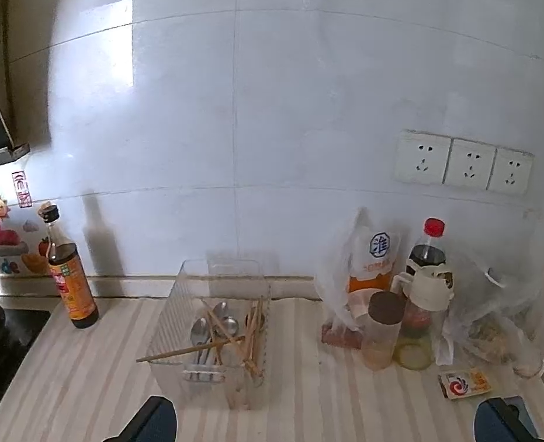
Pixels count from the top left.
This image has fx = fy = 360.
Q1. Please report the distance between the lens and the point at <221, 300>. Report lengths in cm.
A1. 68.1

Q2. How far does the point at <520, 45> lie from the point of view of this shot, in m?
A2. 0.429

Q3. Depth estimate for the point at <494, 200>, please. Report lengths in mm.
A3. 557

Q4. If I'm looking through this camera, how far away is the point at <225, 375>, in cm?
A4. 41.1

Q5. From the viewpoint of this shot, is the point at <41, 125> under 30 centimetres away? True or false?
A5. False.

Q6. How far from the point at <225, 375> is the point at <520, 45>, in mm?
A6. 662

